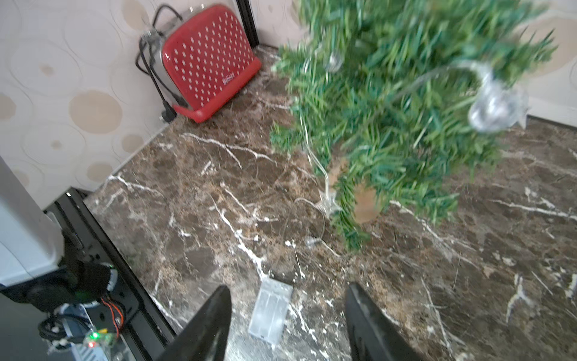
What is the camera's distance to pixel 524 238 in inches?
12.66

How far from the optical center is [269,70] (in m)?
0.659

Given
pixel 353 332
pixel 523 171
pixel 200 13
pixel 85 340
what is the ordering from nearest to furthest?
1. pixel 353 332
2. pixel 85 340
3. pixel 523 171
4. pixel 200 13

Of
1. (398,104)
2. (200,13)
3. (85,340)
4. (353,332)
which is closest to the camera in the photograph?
(353,332)

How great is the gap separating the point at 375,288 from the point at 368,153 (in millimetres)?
248

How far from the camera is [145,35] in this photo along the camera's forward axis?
478 mm

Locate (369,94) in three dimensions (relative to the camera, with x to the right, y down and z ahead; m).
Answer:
(0.060, -0.058, 0.148)

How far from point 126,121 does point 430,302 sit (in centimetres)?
79.9

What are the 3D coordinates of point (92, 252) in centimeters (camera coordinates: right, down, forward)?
(-40.9, 14.3, 42.1)

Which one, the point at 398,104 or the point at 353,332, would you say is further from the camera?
the point at 398,104

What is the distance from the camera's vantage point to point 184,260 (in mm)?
394

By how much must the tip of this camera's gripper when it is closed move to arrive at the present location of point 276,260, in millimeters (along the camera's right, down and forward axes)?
(-20, 87, 271)

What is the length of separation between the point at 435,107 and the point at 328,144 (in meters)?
0.083

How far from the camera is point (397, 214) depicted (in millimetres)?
371

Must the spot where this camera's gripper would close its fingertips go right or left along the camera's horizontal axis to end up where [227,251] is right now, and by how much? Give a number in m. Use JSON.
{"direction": "left", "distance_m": 0.116}

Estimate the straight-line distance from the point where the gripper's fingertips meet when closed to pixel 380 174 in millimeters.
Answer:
134

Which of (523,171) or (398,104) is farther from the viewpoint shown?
(523,171)

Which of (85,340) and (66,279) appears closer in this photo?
(66,279)

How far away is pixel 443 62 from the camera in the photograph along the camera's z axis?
0.111 metres

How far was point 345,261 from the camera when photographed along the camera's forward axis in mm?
347

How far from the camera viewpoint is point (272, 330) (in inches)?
12.23

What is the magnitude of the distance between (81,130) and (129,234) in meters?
0.298

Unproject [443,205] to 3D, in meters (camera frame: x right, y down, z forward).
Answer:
(0.136, 0.022, 0.176)

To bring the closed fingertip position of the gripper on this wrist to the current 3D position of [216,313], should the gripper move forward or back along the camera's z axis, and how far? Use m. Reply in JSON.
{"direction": "back", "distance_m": 0.019}

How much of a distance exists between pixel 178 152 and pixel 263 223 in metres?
0.315

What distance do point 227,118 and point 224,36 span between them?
0.631ft

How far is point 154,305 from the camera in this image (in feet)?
1.192
